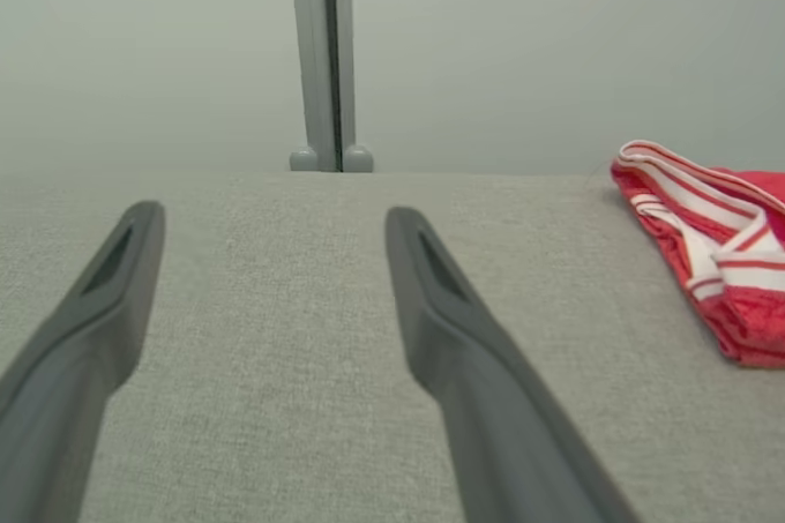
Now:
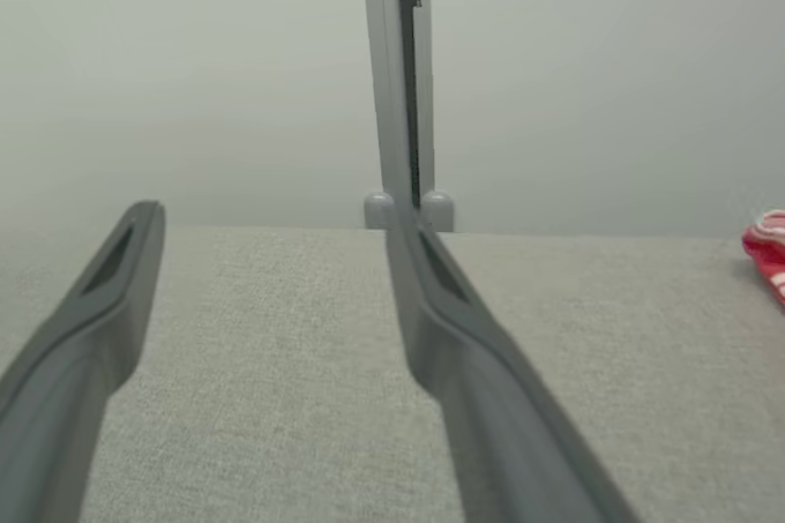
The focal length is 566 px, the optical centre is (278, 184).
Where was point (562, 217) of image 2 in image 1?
[473, 171]
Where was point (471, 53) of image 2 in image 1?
[390, 12]
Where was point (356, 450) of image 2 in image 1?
[258, 343]
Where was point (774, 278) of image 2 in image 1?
[633, 200]
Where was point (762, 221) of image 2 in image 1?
[624, 150]
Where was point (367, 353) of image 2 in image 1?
[275, 266]
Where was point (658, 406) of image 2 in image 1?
[524, 300]
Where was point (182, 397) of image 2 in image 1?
hidden
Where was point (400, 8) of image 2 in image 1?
out of view
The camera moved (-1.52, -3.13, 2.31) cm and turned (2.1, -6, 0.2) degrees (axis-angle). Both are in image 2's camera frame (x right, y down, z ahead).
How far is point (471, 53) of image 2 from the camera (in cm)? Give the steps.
In image 1: (390, 12)
Lens distortion: small
With the camera's turn undone = (390, 12) rotated by (-2.1, 6, -0.2) degrees = (451, 30)
Disparity in y = 30 - 53 = -23 px
Pixels from centre = 30 - 184 = -154 px
Depth = (focal length * move down - pixels from centre * move ahead) / disparity = (566 * (-3.13) - (-154) * 2.31) / (-23) = (-1771.58 - (-355.74)) / (-23) = -1415.84 / (-23) = 61.6 cm
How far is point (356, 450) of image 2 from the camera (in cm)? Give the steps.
In image 1: (258, 343)
Lens distortion: small
With the camera's turn undone = (258, 343) rotated by (-2.1, 6, -0.2) degrees = (318, 366)
Disparity in y = 366 - 450 = -84 px
Pixels from centre = 366 - 184 = 182 px
Depth = (focal length * move down - pixels from centre * move ahead) / disparity = (566 * (-3.13) - 182 * 2.31) / (-84) = (-1771.58 - 420.42) / (-84) = -2192 / (-84) = 26.1 cm
